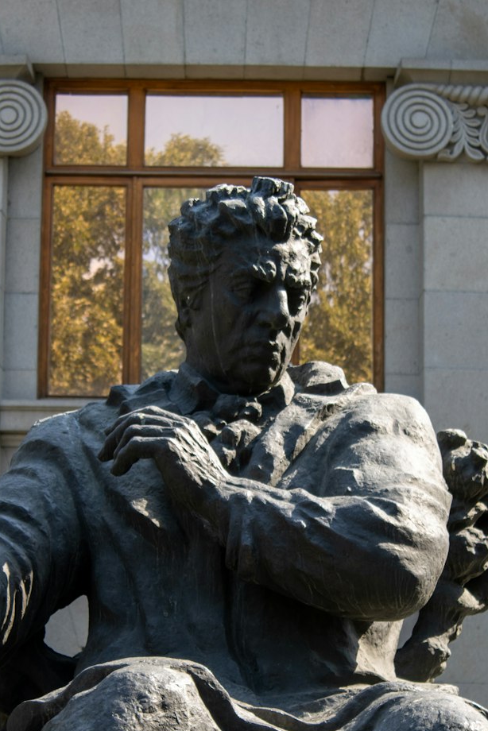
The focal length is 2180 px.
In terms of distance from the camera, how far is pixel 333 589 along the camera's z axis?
18.8 feet

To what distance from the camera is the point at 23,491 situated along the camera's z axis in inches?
250

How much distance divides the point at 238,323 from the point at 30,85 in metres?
8.26

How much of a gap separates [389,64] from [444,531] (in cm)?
883

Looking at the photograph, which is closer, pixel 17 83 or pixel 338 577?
pixel 338 577

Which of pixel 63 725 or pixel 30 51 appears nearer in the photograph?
pixel 63 725

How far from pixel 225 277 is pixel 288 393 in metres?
0.41

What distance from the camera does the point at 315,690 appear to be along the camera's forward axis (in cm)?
588

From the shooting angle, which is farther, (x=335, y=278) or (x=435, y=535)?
(x=335, y=278)

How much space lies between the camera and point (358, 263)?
14512mm

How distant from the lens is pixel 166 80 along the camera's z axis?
14.7 metres

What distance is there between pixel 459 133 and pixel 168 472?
28.6 ft

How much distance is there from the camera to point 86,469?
644 centimetres

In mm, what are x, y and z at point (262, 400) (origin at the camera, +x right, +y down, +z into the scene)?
(56, 104, 6524)

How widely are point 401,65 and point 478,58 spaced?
0.52 m

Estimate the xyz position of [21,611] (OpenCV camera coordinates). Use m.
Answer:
(-0.62, 0.68, 6.04)

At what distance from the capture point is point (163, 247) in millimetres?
14657

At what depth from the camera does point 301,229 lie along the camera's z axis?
6528mm

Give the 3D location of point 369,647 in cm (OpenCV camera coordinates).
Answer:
(36, 80, 622)

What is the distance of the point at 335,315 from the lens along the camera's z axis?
14.5 m

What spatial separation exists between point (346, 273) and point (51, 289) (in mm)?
1966
